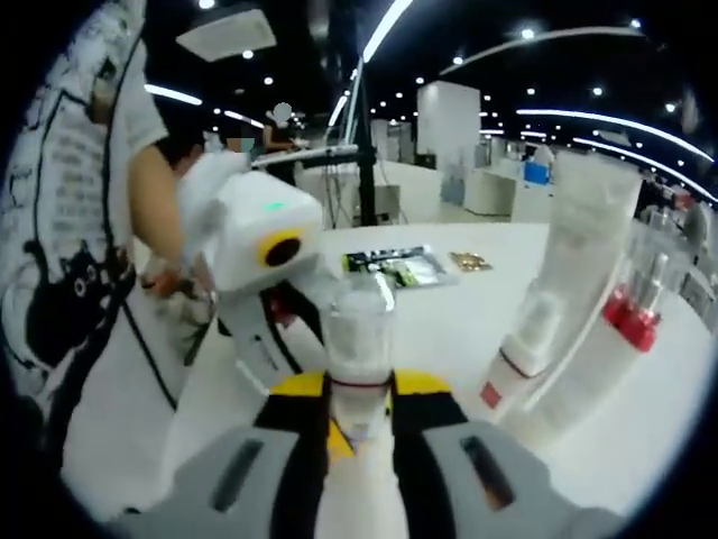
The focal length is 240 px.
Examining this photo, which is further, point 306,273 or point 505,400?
point 306,273

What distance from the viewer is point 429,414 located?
7.1 centimetres

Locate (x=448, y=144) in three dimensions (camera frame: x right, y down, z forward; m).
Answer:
(1.573, -2.220, 3.549)

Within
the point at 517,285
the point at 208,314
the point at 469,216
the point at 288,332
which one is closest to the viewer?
the point at 288,332

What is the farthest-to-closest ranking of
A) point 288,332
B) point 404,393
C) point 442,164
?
point 442,164 > point 288,332 > point 404,393

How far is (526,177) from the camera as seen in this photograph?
210.3 cm

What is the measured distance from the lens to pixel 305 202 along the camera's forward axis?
0.386 ft

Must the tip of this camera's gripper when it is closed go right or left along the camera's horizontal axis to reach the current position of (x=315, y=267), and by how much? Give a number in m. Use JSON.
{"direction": "left", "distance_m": 0.044}

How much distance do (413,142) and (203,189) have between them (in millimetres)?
5142

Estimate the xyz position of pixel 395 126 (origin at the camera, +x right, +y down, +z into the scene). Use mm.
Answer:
(768, -3052, 4327)

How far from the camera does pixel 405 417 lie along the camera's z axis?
0.234 feet

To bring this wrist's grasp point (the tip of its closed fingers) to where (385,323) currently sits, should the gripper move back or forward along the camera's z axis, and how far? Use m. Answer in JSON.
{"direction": "back", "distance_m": 0.041}

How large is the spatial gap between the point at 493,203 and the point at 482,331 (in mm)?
3470

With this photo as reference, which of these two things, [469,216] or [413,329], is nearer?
[413,329]

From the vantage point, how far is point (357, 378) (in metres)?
0.09

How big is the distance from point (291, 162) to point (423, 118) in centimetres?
431.1

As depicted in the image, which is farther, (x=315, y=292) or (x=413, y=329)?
(x=413, y=329)

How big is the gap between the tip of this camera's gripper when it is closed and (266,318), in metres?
0.08

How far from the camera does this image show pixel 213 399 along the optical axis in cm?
15.7

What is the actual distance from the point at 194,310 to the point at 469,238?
2.770 feet

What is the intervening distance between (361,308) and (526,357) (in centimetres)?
8.7

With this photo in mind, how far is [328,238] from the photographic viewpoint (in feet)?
1.59

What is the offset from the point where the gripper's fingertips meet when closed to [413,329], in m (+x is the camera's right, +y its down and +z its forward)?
(0.046, 0.009, 0.115)

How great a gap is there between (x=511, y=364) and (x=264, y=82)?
4.91 m

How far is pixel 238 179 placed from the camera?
0.11 meters

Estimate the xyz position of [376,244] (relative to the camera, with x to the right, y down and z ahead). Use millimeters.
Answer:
(33, -49, 452)

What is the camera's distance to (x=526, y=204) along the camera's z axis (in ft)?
6.85
